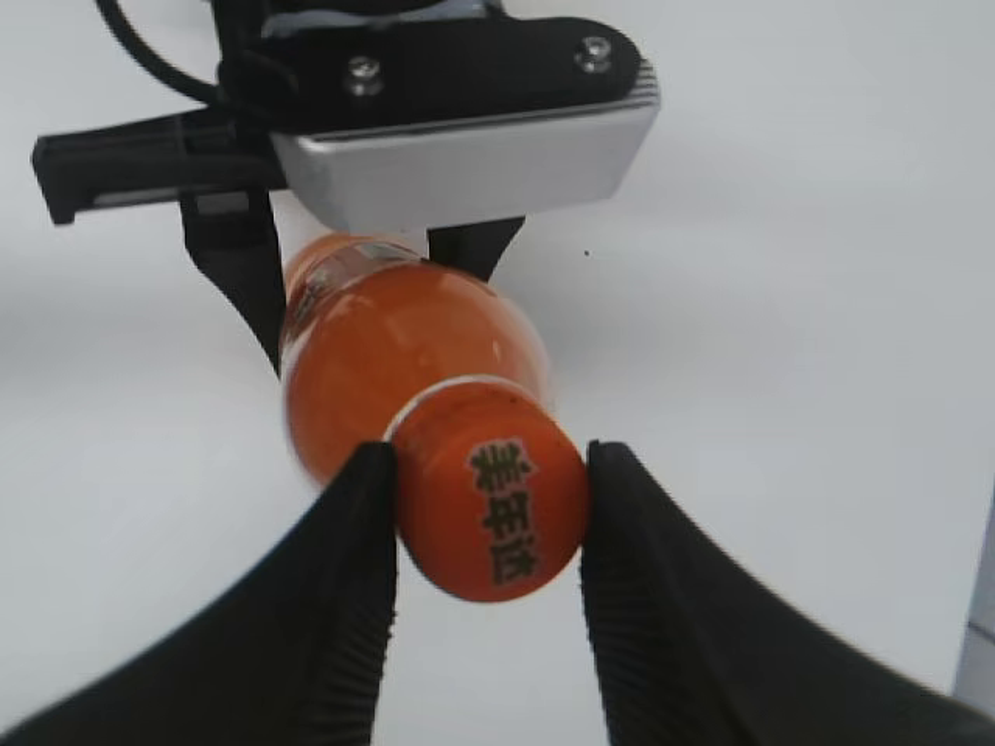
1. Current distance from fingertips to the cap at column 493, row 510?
Looks like 13 mm.
